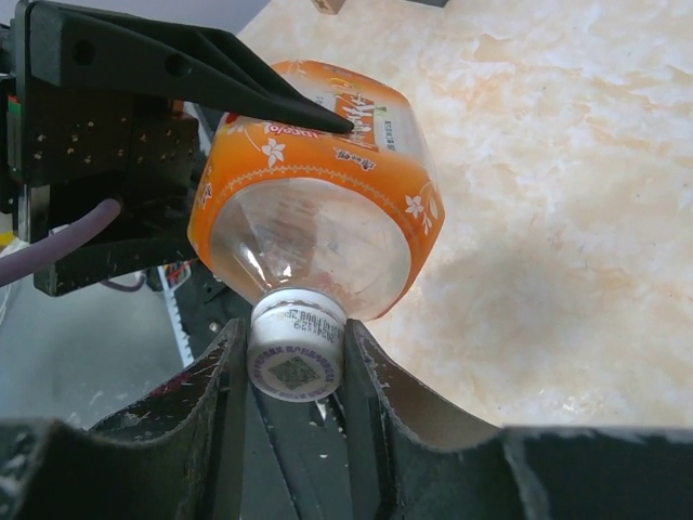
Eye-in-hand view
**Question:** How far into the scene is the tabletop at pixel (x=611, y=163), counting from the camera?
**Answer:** Approximately 0.339 meters.

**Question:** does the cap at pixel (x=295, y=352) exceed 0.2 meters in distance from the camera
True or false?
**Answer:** False.

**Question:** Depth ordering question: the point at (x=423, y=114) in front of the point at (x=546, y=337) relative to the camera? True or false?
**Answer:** False.

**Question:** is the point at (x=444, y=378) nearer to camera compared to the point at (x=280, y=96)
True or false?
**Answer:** False.

